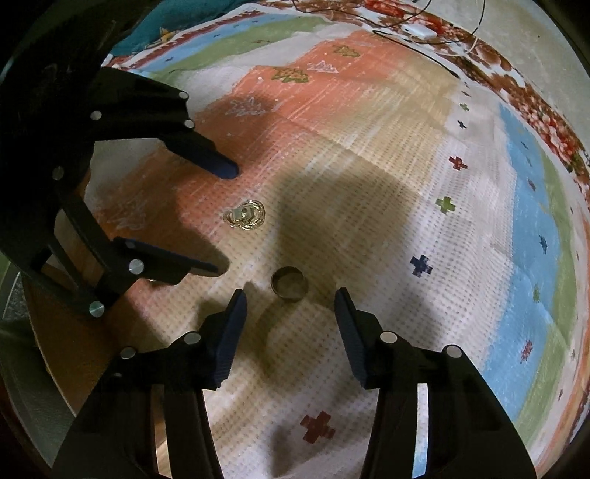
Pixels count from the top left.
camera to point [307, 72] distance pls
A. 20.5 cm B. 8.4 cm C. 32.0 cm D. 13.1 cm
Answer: A.
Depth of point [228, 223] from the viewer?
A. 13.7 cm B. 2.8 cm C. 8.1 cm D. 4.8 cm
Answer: A.
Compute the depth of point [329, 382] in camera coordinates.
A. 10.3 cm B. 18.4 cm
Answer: A.
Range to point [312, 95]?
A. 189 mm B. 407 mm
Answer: A.
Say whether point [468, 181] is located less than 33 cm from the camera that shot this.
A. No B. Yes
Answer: B.
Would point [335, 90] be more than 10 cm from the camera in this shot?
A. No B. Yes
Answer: B.
